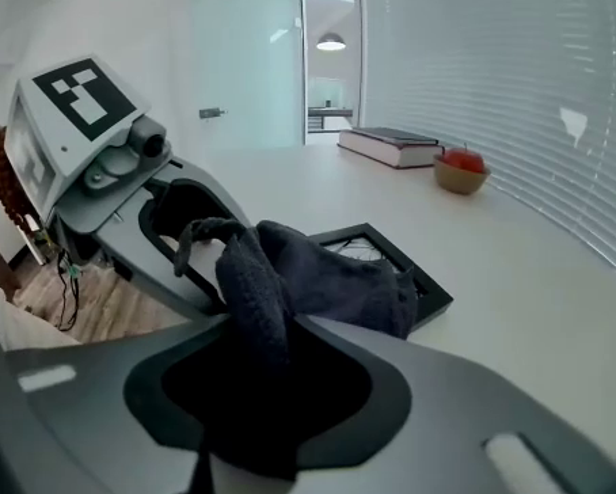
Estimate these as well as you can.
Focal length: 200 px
Q: camera to the surface at 118,52 distance pls
I need it in centimetres. Digits only.
A: 76
Q: How much farther from the camera is the surface at 386,64 than the surface at 117,261, in centimetres? Digits only.
A: 56
Q: distance the surface at 418,235 and the surface at 386,64
I need it in centimetres. Digits only.
A: 87
Q: Compute the depth of the surface at 418,235 in camera coordinates. I need it in centimetres. Digits only.
A: 24
Q: Which has the lower depth value, the surface at 339,116 or the surface at 172,307?
A: surface at 172,307
Q: what depth is the surface at 266,95 at
I need it in centimetres. Digits only.
A: 148
Q: Distance, the surface at 266,95 to the surface at 339,116, in centimetres? Digits only.
A: 94
